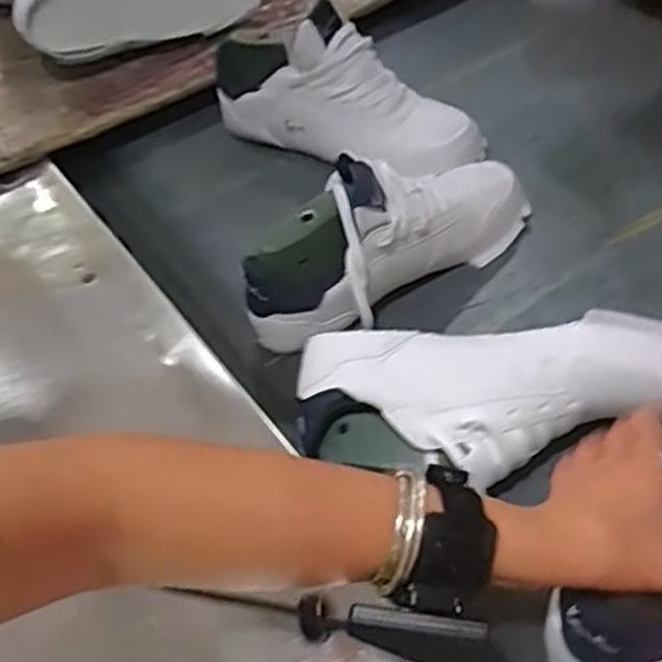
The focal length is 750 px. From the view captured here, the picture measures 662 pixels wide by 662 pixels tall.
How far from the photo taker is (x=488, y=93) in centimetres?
88.4

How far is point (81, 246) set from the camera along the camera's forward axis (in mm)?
764

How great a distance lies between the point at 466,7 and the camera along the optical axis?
101.0 centimetres

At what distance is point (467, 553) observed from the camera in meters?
0.342

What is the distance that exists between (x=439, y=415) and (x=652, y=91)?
603mm

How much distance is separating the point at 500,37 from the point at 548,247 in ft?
1.269

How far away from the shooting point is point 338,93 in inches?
31.24

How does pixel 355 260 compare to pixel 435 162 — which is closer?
pixel 355 260

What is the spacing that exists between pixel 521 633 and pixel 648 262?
0.384 metres

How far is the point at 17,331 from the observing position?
68.7 cm

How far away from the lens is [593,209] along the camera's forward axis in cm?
73.8

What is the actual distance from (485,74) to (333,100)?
0.753 ft

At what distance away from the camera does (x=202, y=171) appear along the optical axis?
2.824ft

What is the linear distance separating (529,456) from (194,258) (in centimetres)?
43.8

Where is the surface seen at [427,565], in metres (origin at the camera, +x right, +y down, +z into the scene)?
(0.045, 0.110, 0.341)

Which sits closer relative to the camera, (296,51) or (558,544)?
(558,544)

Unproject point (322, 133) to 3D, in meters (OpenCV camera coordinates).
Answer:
(-0.007, -0.207, 0.825)

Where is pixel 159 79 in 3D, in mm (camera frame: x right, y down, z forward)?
(-195, -287, 925)

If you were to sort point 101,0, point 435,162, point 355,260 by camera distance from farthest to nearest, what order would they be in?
point 101,0 > point 435,162 > point 355,260

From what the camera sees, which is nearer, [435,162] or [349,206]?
[349,206]

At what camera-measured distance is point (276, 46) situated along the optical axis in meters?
0.809

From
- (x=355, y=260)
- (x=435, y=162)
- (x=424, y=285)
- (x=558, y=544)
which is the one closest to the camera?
(x=558, y=544)

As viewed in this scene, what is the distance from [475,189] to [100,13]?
0.493 meters
